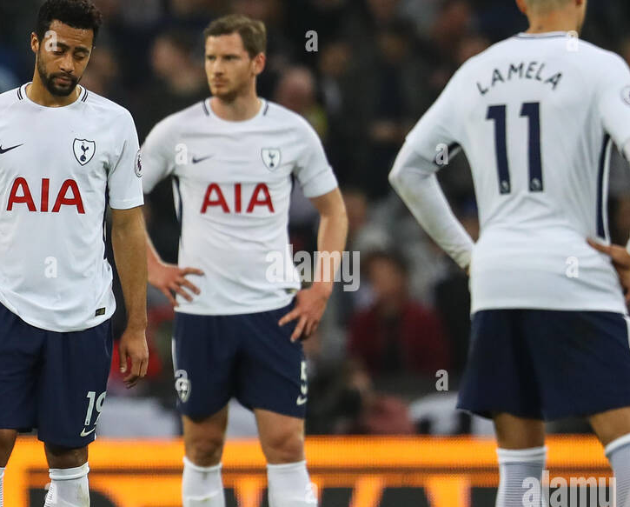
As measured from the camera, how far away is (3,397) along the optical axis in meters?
7.06

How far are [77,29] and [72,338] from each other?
44.7 inches

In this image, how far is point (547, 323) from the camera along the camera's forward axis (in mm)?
5880

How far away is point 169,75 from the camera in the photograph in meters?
14.5

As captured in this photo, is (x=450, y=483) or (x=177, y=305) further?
(x=450, y=483)

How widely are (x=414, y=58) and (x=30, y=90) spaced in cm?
894

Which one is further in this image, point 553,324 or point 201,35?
point 201,35

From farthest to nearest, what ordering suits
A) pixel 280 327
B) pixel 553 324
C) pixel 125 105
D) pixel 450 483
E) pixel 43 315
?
pixel 125 105, pixel 450 483, pixel 280 327, pixel 43 315, pixel 553 324

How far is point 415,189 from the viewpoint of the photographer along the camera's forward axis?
6282 millimetres

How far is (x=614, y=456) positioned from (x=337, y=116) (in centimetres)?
986

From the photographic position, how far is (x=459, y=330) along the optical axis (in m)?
14.1

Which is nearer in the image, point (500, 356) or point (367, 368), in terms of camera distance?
point (500, 356)

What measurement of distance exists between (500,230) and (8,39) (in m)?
10.6

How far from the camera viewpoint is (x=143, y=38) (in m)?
15.7

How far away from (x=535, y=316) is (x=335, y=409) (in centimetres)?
739

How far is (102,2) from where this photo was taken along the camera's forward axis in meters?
16.0

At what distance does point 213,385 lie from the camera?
860cm

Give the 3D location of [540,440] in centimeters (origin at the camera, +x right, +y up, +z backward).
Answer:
(70, -58, -604)

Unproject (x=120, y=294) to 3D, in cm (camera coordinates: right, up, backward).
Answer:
(-150, -32, -1495)

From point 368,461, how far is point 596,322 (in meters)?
7.02

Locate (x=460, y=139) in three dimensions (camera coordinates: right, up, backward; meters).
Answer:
(0.46, 0.36, -6.15)

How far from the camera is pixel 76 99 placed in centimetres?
727

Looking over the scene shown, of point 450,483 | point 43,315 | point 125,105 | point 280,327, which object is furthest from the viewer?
point 125,105
